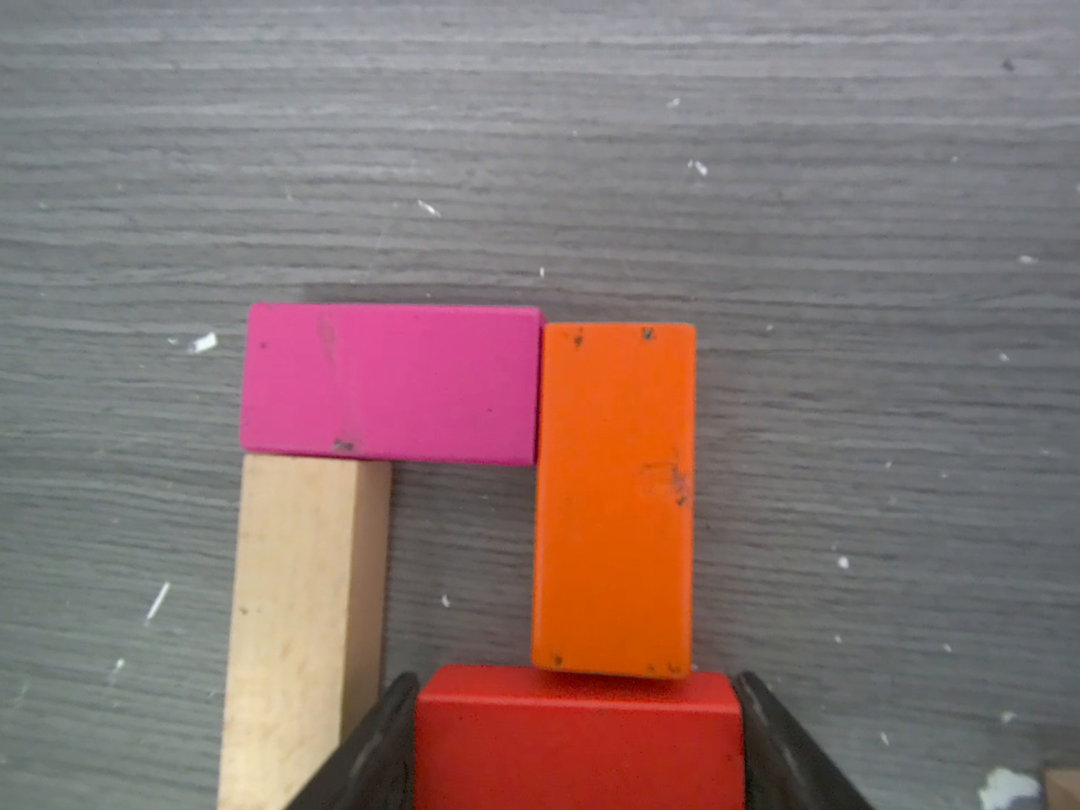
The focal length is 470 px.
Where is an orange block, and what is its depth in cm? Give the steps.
Position in the image: (611, 497)
Opposite edges: (536, 498), (693, 501)
Size in pixels = sqrt((693 - 536)**2 + (501 - 498)**2) = 157 px
Real size ~ 2.8 cm
Distance from the camera = focal length * real size / size in pixels = 470 * 2.8 / 157 = 8.4 cm
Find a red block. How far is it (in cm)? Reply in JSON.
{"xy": [579, 762], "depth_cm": 7.9}
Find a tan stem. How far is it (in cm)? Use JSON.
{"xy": [299, 620], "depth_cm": 9.0}
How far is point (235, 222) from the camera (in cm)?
11.1
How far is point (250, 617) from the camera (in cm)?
9.1
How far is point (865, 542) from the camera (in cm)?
9.5
